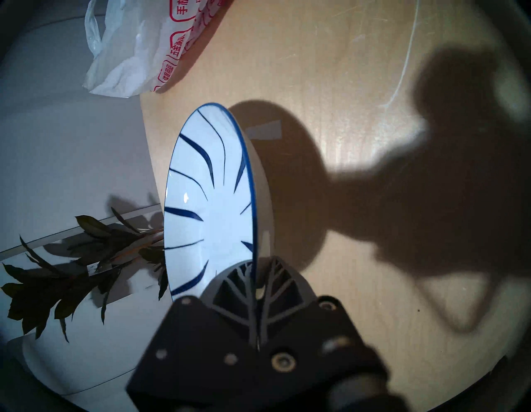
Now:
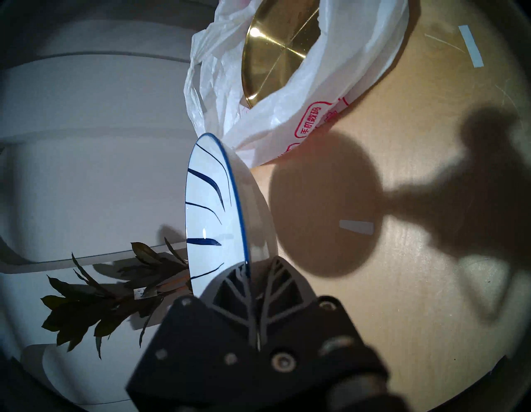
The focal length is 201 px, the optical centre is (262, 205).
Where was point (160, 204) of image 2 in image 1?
[104, 173]
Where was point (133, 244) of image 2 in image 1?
[78, 218]
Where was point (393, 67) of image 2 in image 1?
out of view
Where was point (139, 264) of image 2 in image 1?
[90, 239]
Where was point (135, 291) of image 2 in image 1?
[89, 267]
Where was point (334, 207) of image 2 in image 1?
[237, 115]
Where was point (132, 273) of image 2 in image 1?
[82, 249]
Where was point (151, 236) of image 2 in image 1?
[100, 208]
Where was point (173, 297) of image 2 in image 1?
[132, 269]
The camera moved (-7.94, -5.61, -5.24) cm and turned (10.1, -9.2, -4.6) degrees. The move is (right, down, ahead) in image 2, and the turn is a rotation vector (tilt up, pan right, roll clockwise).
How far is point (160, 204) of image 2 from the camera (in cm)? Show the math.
Same point in image 1: (104, 173)
Lens distortion: too large to triangulate
Depth: about 144.1 cm
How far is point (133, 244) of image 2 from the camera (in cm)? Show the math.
Same point in image 1: (78, 218)
Lens distortion: too large to triangulate
Depth: about 110.4 cm
